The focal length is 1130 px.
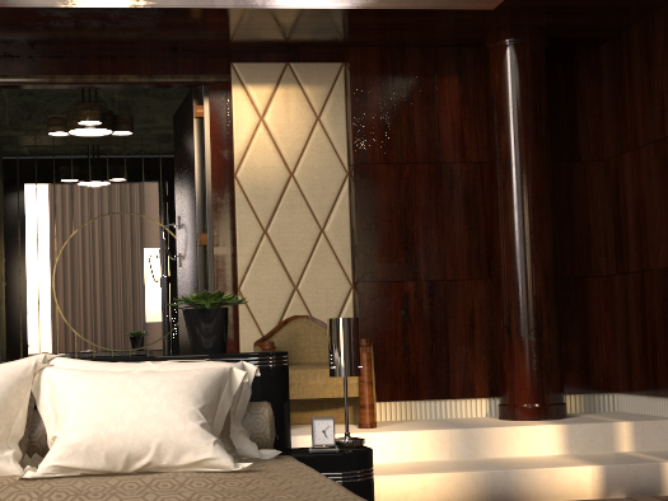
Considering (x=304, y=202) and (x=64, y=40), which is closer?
(x=64, y=40)

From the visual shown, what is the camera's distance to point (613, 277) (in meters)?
5.99

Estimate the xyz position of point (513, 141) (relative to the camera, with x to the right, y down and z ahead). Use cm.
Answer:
(87, -53, 561)

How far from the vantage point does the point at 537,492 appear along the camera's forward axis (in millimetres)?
4703

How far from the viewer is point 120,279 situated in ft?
24.6

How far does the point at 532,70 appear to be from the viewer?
5.64 metres

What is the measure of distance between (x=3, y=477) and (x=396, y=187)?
354 cm

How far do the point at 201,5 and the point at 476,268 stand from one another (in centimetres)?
197

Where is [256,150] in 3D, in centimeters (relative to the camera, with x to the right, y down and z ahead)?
(-40, -51, 581)

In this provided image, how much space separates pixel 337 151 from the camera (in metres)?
5.90

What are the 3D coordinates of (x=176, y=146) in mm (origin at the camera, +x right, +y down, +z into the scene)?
(-924, -607, 6568)

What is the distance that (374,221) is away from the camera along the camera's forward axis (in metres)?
5.81

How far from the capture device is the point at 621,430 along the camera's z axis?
529 centimetres

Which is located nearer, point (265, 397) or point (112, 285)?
point (265, 397)

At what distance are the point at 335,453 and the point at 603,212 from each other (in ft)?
10.6

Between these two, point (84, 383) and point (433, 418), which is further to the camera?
point (433, 418)

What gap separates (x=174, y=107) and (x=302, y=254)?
202cm

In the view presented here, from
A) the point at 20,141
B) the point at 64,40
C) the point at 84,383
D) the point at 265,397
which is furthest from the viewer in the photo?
the point at 20,141

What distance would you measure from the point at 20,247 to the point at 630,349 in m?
3.94

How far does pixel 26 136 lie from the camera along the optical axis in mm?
7328

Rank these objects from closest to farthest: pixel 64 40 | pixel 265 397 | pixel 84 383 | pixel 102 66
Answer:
pixel 84 383, pixel 265 397, pixel 64 40, pixel 102 66

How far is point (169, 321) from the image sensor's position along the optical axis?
7.55m

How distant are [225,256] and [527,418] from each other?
1.72 metres
